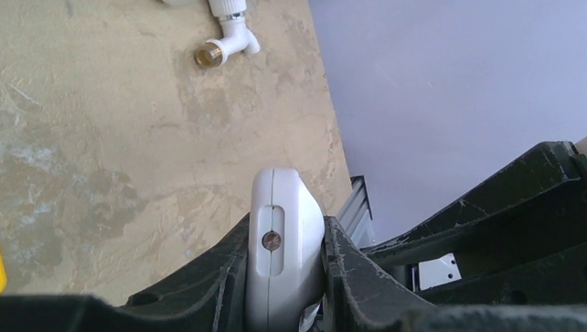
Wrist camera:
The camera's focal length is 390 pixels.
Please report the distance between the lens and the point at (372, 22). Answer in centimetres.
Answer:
69.7
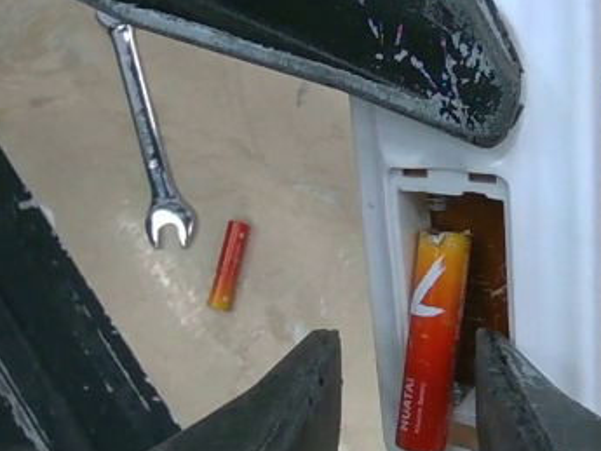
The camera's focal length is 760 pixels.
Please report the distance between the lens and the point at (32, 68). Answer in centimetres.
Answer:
41.0
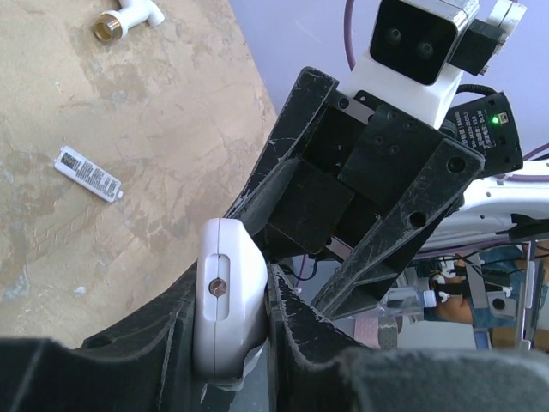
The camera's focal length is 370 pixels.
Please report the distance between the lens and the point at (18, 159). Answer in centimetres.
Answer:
25.8
